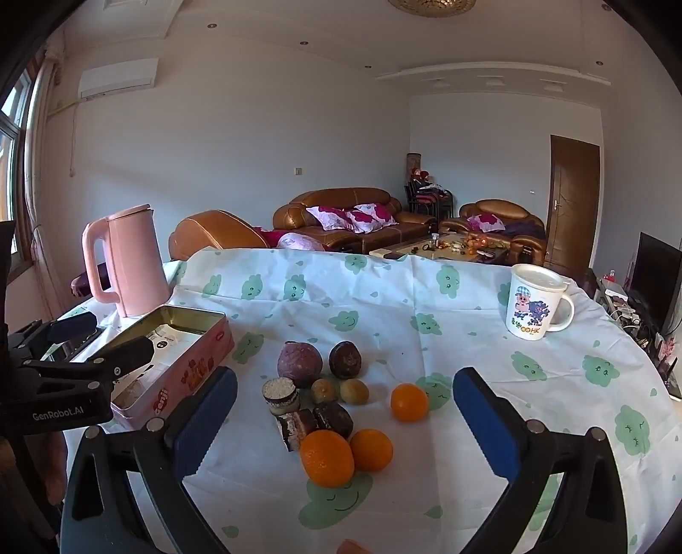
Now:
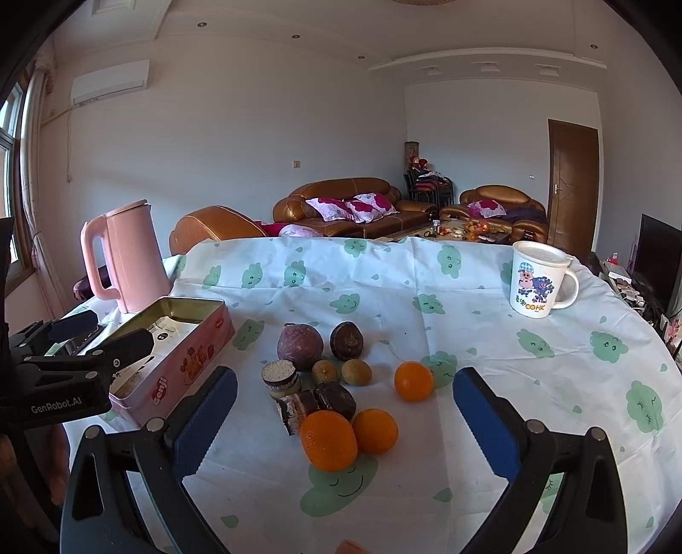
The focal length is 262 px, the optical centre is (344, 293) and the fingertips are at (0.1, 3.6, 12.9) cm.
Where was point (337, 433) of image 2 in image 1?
[335, 451]
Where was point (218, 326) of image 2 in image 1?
[219, 339]
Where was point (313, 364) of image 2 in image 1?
[312, 382]
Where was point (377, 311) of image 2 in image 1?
[376, 330]
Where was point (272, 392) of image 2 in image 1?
[272, 408]
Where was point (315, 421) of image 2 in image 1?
[314, 439]
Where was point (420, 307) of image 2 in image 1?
[418, 326]
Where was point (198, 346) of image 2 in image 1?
[199, 358]
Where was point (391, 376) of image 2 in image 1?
[388, 397]
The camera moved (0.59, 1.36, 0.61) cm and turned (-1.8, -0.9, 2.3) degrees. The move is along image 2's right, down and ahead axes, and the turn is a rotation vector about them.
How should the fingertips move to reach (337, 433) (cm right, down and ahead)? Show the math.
Match in image 1: (335, 451)
Lens distortion: too large to triangulate
Depth by eye ≈ 15.7 cm
Right of the camera ≈ -0.4 cm
Down from the camera ≈ 9.4 cm
From the fingertips = (right, down, depth) − fingertips = (-0.4, 9.4, 15.7) − (0.1, 3.6, 12.9) = (-0.5, 5.8, 2.8) cm
If I closed now, would that point be between the fingertips? no
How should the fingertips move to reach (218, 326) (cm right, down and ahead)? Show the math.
Match in image 1: (219, 339)
Lens distortion: small
Without the rotation = (219, 339) rotated by (1.8, 0.9, -2.3) degrees = (226, 335)
Shift in y = 335 − 326 = 9 px, too small to triangulate
Depth by eye ≈ 30.6 cm
Right of the camera ≈ -16.0 cm
Down from the camera ≈ 4.2 cm
From the fingertips = (right, down, depth) − fingertips = (-16.0, 4.2, 30.6) − (0.1, 3.6, 12.9) = (-16.1, 0.6, 17.7) cm
If I closed now, would that point be between the fingertips? no
